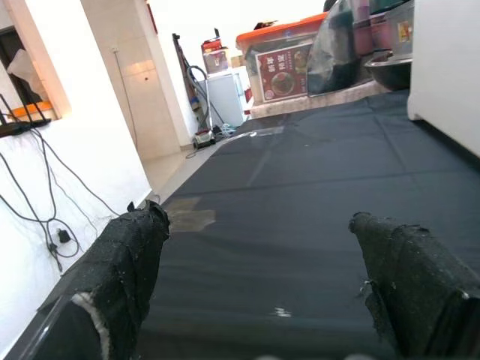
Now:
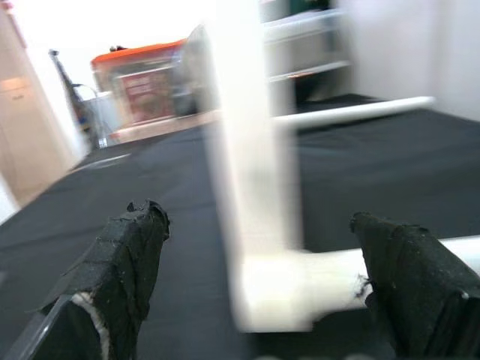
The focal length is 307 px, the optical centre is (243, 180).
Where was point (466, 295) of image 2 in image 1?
on the gripper
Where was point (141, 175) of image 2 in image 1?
[307, 145]
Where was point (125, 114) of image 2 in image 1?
[257, 92]
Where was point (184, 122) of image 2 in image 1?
[316, 101]
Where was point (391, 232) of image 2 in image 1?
on the gripper
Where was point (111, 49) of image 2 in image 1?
[252, 28]
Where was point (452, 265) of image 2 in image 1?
on the gripper
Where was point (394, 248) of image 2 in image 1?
on the gripper
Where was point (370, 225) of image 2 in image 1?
on the gripper
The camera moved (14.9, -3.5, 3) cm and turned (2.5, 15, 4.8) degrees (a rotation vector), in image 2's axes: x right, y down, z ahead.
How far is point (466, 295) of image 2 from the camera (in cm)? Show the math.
Match in image 1: it moves with the camera, so can't triangulate
Depth by eye ≈ 5.8 cm
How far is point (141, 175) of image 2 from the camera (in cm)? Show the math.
Match in image 1: (307, 145)
Lens distortion: small
Without the rotation = (307, 145) rotated by (-2.5, -15, -4.8) degrees = (223, 157)
Parallax in x = 223 − 141 = 82 px
Pixels from centre = 223 − 243 = -20 px
Depth = (focal length × move right − pixels from centre × move ahead) ÷ parallax = (307 × 14.9 − (-20) × 3) ÷ 82 = (4574.3 − (-60)) ÷ 82 = 4634.3 ÷ 82 = 56.5 cm
